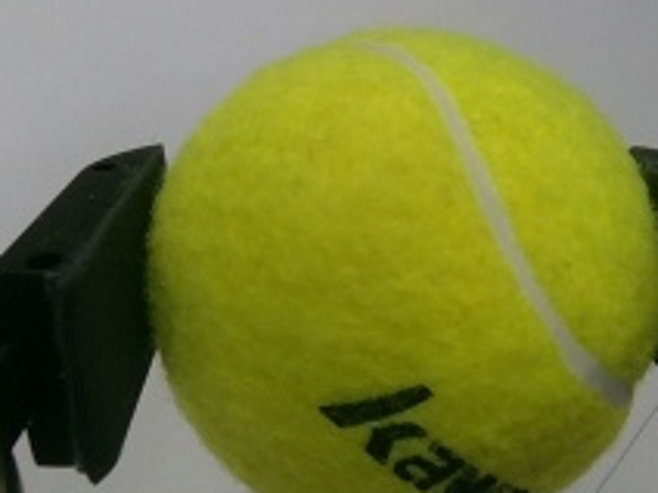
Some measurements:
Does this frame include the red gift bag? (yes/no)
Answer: no
